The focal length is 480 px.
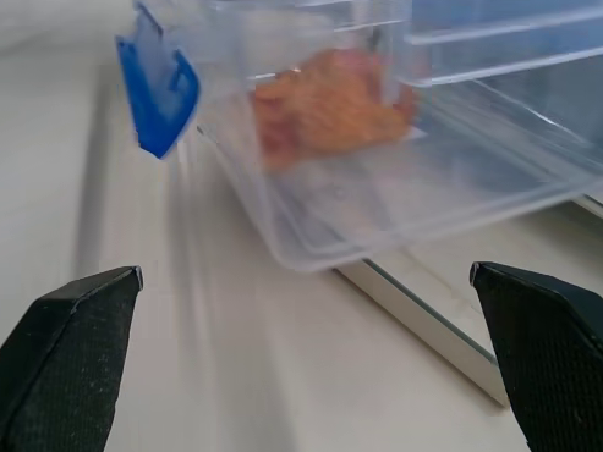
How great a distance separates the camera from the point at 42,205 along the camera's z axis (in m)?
0.224

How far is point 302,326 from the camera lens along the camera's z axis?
197 mm

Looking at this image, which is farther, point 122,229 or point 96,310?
point 122,229

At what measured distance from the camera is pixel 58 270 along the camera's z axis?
0.200 m

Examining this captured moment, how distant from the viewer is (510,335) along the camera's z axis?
0.087m

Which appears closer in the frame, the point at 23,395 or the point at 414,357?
the point at 23,395

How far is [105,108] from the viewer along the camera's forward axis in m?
0.290

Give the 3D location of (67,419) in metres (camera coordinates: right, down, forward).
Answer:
(-0.033, 0.027, 0.066)

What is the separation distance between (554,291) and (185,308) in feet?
0.492

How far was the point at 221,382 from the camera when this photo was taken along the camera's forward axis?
0.174m

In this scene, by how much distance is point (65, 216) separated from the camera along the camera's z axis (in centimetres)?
22.2

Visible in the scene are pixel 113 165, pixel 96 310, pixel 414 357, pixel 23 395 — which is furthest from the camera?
pixel 113 165

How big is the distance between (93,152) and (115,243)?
0.071 m

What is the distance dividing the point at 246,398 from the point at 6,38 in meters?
0.308

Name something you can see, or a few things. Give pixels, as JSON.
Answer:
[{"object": "container", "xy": [393, 106]}]

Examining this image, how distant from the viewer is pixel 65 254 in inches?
8.12

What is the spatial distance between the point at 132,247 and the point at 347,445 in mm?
124

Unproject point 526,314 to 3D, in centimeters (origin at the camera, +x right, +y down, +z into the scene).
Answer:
(3.8, 1.5, 8.2)
